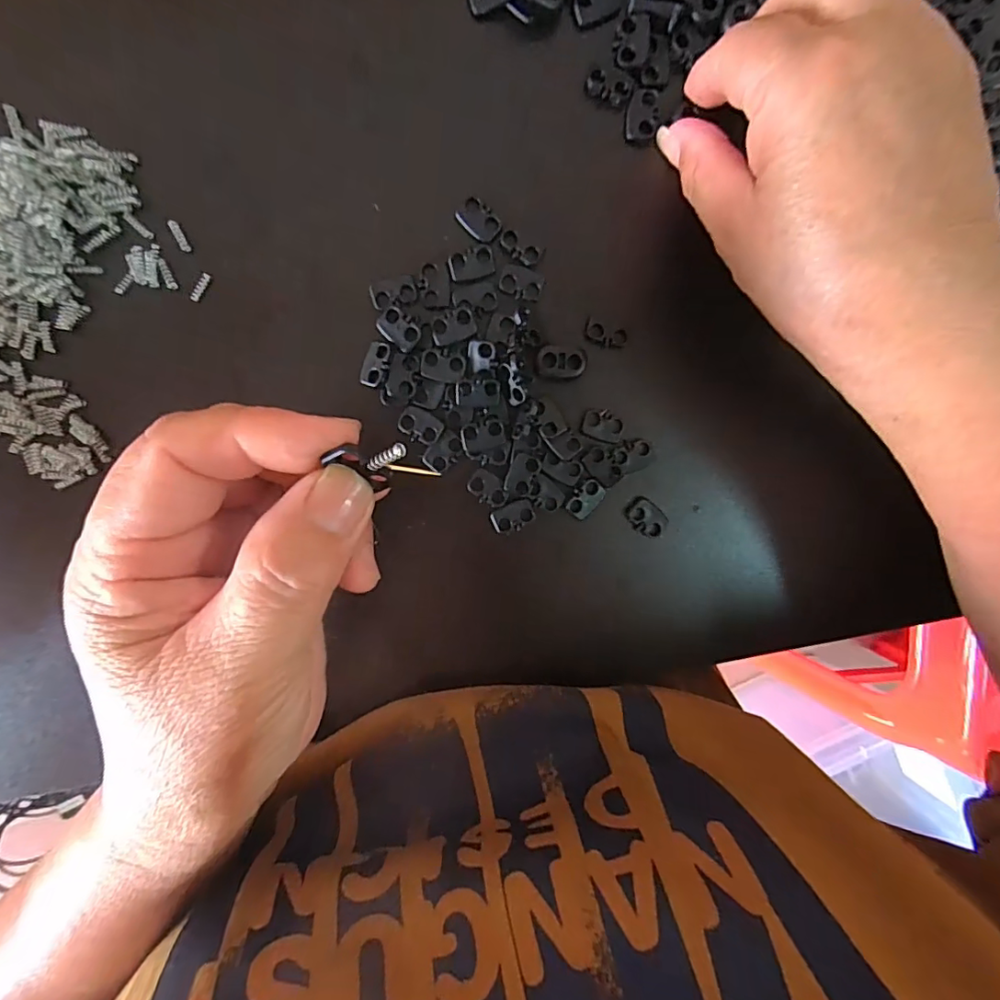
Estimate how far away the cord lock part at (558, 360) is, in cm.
21.5
